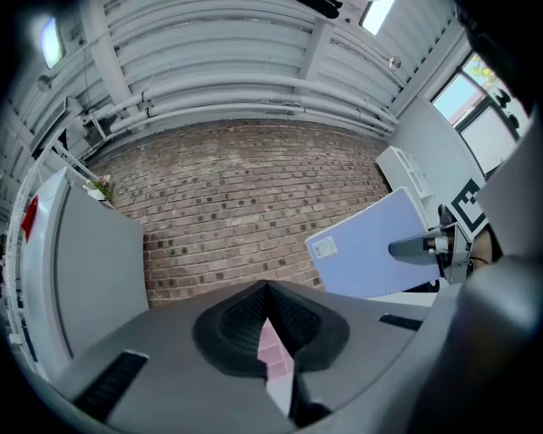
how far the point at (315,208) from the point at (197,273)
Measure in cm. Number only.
86.8
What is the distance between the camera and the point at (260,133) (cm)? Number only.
107.9
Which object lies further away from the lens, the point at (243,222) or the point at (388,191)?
point at (388,191)
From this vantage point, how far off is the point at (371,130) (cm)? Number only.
159.5
